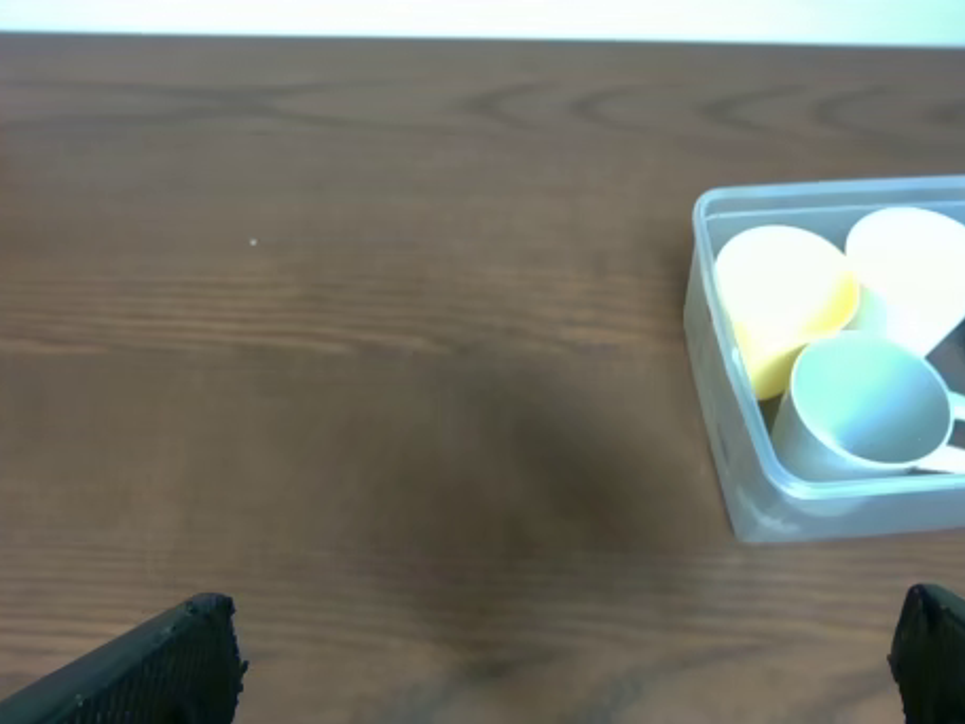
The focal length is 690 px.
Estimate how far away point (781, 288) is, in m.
0.38
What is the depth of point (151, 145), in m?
0.54
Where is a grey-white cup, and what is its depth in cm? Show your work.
Pixel: (866, 409)
Edges: (779, 405), (951, 405)
Size in the image = 951 − 779 = 172 px
Actual size ≈ 8.4 cm
Distance = focal length × actual size ÷ size in the image = 690 × 8.4 ÷ 172 = 33.7 cm
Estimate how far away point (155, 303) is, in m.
0.45
